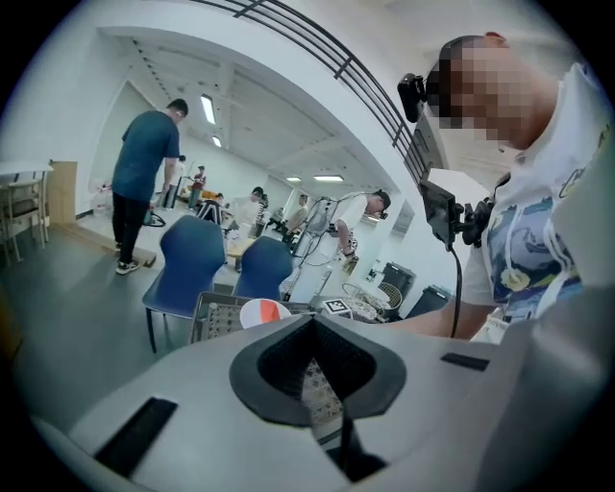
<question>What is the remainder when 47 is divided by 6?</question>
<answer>The remainder is 5, because 6 times 7 is 42.</answer>
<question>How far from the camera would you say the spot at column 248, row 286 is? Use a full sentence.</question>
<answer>The picture puts the spot at column 248, row 286 at a depth of 1.12 m.</answer>
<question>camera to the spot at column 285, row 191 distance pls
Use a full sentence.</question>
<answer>The depth of the spot at column 285, row 191 is 6.44 m.</answer>
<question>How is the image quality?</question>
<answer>Fisheye distortion, dark corners, slightly soft</answer>
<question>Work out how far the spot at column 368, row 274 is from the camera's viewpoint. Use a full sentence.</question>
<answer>The camera's distance to the spot at column 368, row 274 comes out to 3.09 m.</answer>
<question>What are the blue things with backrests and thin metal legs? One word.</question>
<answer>Chairs</answer>
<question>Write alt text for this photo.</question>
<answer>A fisheye view from a gripper shows several people working in a large white room with a balcony railing above.</answer>
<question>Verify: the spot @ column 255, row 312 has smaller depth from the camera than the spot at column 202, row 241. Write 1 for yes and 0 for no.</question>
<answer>1</answer>
